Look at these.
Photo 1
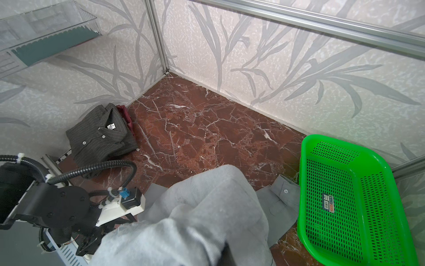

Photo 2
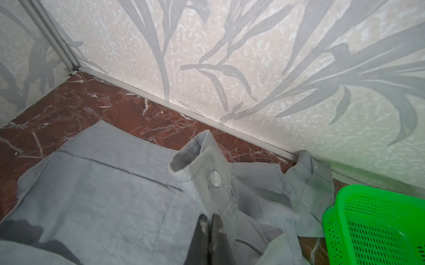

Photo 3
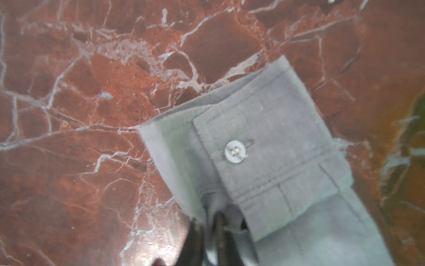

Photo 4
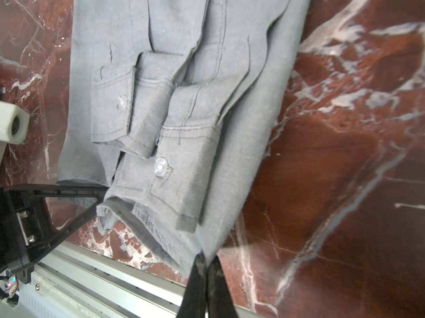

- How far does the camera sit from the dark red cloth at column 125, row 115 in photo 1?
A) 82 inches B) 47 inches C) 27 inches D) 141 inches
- C) 27 inches
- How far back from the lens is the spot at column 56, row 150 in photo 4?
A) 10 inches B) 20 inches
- A) 10 inches
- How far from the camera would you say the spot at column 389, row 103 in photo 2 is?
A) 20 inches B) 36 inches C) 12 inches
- C) 12 inches
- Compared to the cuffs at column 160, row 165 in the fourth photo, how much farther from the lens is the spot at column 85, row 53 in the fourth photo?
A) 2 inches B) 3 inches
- B) 3 inches
